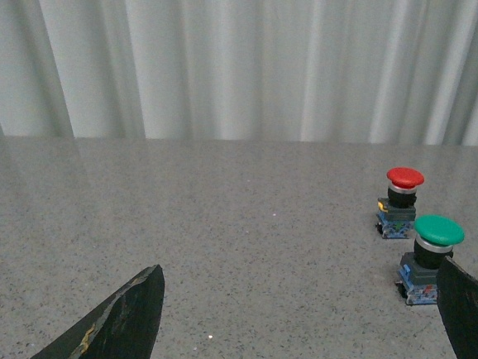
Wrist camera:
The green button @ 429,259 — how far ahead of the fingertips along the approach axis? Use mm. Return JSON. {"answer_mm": 133}
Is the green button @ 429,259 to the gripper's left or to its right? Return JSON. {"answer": "right"}
